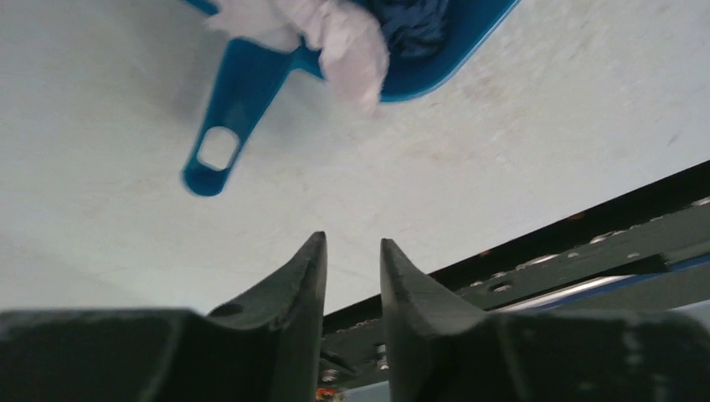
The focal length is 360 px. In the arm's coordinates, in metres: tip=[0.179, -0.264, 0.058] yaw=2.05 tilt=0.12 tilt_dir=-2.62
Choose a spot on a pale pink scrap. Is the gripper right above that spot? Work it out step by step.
Pale pink scrap: at (347, 42)
Spot straight below the gripper: (354, 172)
Gap right in the image ≈ 0.000 m
Gap up in the image ≈ 0.076 m
Image right, in the arm's axes = (cos(yaw), sin(yaw)) = (cos(2.05), sin(2.05)) = (-0.461, 0.887)
Image up, in the arm's axes = (-sin(yaw), cos(yaw)) = (-0.887, -0.461)
Move = gap right × image right + gap up × image up = 0.000 × (-0.461, 0.887) + 0.076 × (-0.887, -0.461) = (-0.067, -0.035) m
Goal = tip + move = (0.179, -0.264) + (-0.067, -0.035) = (0.112, -0.299) m
Length of the move = √((-0.067)² + (-0.035)²) = 0.076 m
Lined up (within 0.02 m)? 0.076 ≥ 0.02, so no
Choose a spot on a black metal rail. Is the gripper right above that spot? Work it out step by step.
Black metal rail: at (586, 250)
Spot straight below the gripper: (354, 172)
Gap right in the image ≈ 0.146 m
Gap up in the image ≈ -0.064 m
Image right, in the arm's axes = (cos(yaw), sin(yaw)) = (cos(2.05), sin(2.05)) = (-0.461, 0.887)
Image up, in the arm's axes = (-sin(yaw), cos(yaw)) = (-0.887, -0.461)
Move = gap right × image right + gap up × image up = 0.146 × (-0.461, 0.887) + (-0.064) × (-0.887, -0.461) = (-0.011, 0.159) m
Goal = tip + move = (0.179, -0.264) + (-0.011, 0.159) = (0.168, -0.105) m
Length of the move = √((-0.011)² + 0.159²) = 0.159 m
Lined up (within 0.02 m)? 0.159 ≥ 0.02, so no
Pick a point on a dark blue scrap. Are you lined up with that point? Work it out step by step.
Dark blue scrap: at (414, 25)
Spot straight below the gripper: (354, 172)
Gap right in the image ≈ 0.022 m
Gap up in the image ≈ 0.077 m
Image right, in the arm's axes = (cos(yaw), sin(yaw)) = (cos(2.05), sin(2.05)) = (-0.461, 0.887)
Image up, in the arm's axes = (-sin(yaw), cos(yaw)) = (-0.887, -0.461)
Move = gap right × image right + gap up × image up = 0.022 × (-0.461, 0.887) + 0.077 × (-0.887, -0.461) = (-0.078, -0.016) m
Goal = tip + move = (0.179, -0.264) + (-0.078, -0.016) = (0.101, -0.280) m
Length of the move = √((-0.078)² + (-0.016)²) = 0.080 m
Lined up (within 0.02 m)? 0.080 ≥ 0.02, so no
